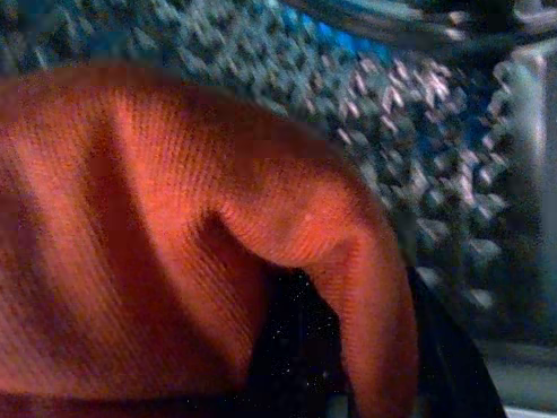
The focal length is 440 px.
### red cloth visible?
yep

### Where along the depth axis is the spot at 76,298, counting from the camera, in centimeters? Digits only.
7.0

